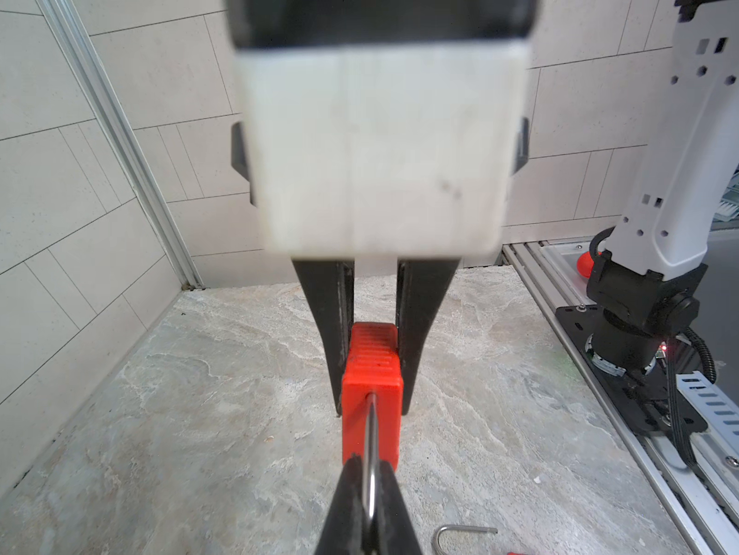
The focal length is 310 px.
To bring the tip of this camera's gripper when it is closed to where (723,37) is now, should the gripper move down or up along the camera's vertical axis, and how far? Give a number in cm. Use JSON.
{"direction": "up", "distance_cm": 21.0}

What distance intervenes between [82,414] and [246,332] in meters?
0.254

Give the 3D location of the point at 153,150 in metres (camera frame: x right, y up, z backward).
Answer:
(-0.420, 0.230, -0.601)

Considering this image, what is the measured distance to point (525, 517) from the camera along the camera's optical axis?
0.947 ft

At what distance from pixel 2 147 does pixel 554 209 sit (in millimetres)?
903

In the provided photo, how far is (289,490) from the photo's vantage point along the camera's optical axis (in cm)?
32.7

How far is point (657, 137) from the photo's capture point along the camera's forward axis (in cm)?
28.0

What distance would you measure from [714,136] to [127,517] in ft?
2.095

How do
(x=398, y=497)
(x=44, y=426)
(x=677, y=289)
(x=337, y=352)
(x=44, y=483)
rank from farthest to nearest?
(x=44, y=426) > (x=44, y=483) > (x=677, y=289) > (x=337, y=352) > (x=398, y=497)

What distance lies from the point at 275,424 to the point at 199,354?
0.719 feet

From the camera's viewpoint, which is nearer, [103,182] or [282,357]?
[282,357]

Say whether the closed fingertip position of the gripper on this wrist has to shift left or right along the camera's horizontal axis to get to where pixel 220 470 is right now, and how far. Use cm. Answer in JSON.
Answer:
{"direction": "left", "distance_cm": 17.4}

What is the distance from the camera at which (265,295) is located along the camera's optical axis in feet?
2.106

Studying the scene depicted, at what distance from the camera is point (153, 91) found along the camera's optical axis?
0.552 metres

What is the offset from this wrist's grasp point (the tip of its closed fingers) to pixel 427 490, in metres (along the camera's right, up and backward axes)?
(0.064, -0.152, -0.223)

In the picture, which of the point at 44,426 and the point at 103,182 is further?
the point at 103,182

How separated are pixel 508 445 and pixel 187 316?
59.7 centimetres

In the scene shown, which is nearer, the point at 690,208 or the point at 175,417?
the point at 690,208

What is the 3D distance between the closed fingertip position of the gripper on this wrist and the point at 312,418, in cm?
33.6

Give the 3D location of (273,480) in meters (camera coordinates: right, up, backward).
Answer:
(-0.109, -0.216, -0.337)

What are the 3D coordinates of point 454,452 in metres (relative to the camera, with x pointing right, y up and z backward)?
(0.096, -0.186, -0.344)

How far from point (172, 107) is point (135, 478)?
0.560 m

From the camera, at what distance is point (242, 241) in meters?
0.704

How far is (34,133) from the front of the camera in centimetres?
44.7

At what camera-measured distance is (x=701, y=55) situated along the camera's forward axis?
0.796 feet

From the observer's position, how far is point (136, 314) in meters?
0.594

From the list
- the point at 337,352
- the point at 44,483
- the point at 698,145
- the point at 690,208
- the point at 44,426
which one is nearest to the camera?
the point at 337,352
